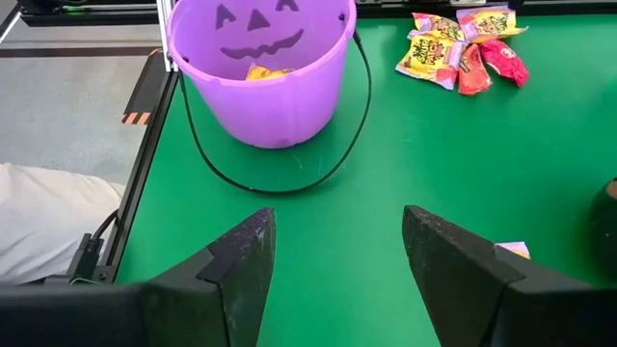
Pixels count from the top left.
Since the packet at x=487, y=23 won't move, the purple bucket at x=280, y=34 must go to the right in the image to meet it.
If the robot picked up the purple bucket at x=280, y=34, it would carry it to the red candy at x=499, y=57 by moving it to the right in the frame.
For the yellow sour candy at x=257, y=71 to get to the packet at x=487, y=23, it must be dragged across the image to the right.
